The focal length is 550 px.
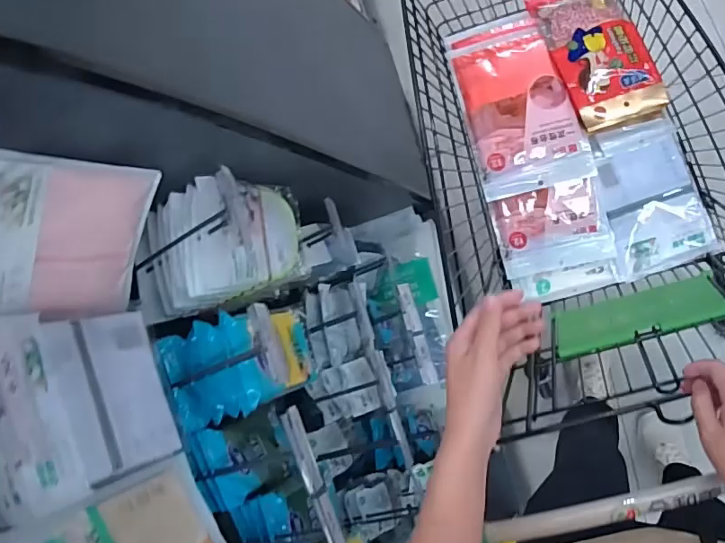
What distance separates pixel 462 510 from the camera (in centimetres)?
44.8

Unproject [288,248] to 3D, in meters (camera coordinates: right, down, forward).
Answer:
(-0.118, -0.040, 0.884)

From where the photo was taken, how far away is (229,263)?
0.76 m

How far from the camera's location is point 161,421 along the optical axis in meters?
0.61

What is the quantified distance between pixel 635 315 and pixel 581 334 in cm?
9.1

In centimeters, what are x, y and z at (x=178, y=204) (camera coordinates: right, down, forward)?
(-26.2, -10.3, 75.3)

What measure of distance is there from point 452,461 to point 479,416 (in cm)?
4.7

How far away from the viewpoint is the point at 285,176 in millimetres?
902

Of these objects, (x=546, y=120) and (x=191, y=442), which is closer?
(x=191, y=442)

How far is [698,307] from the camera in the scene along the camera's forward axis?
67.9 cm

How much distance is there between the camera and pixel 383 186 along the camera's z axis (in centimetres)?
118.7

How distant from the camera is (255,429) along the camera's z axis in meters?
0.85

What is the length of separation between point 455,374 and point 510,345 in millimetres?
87

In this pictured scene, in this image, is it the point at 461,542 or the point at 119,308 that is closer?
the point at 461,542

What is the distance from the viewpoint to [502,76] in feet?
3.12

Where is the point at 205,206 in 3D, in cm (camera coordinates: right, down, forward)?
(-21.6, -9.5, 73.8)

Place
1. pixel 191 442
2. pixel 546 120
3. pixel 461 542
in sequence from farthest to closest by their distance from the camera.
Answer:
1. pixel 546 120
2. pixel 191 442
3. pixel 461 542

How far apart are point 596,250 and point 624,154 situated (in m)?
0.19

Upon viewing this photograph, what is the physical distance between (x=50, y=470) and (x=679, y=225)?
1.01 m

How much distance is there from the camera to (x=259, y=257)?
0.82m

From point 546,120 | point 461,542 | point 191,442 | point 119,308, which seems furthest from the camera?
point 546,120

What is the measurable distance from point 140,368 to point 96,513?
177 mm
